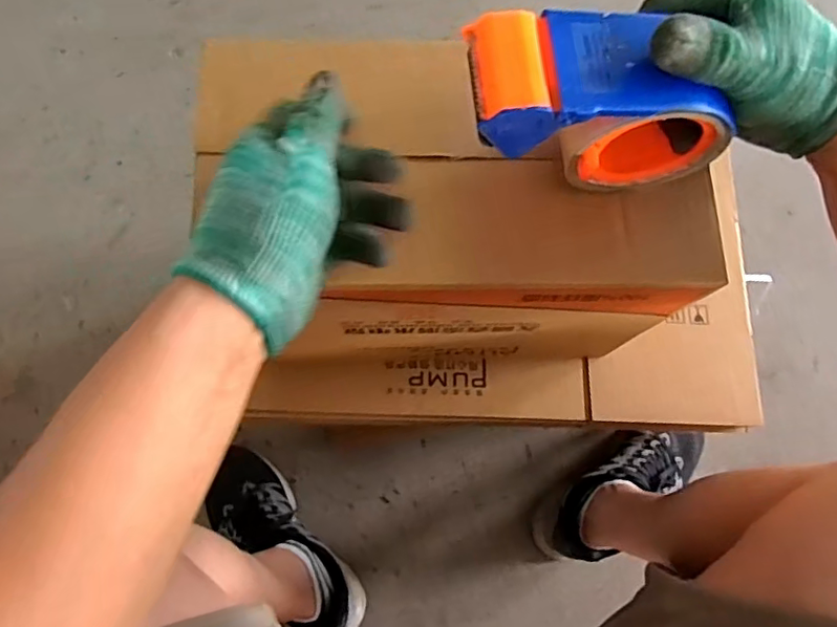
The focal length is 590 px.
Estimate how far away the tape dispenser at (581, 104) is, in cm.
31.6
